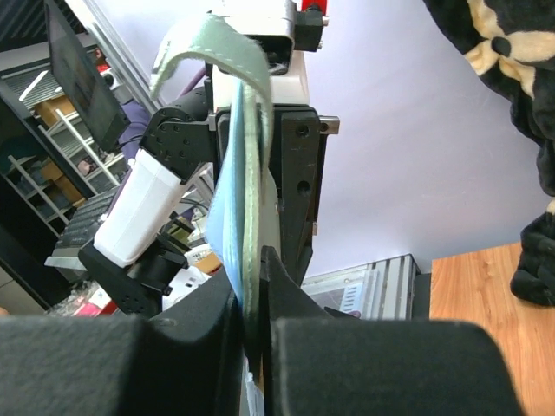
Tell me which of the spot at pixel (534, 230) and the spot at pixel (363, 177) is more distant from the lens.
spot at pixel (363, 177)
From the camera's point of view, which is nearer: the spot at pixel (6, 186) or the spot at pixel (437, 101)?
spot at pixel (437, 101)
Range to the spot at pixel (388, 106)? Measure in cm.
58.6
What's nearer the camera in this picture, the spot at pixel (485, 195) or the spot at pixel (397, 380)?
spot at pixel (397, 380)
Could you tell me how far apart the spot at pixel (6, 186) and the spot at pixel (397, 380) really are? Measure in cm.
499.0
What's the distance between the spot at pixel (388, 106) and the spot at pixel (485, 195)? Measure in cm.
21.8
